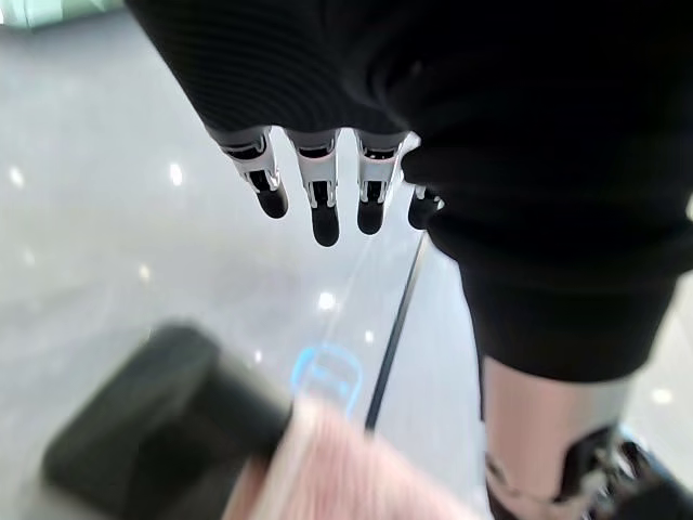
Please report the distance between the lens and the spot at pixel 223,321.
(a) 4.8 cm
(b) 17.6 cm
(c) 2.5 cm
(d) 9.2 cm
b
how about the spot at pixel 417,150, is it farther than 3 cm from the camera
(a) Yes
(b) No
a
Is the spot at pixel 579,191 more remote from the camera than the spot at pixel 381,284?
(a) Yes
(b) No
b
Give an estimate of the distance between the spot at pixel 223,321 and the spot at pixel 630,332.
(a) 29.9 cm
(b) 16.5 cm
b
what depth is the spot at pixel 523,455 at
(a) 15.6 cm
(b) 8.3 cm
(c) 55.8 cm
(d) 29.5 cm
b
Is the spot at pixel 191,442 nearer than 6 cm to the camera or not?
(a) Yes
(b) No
b
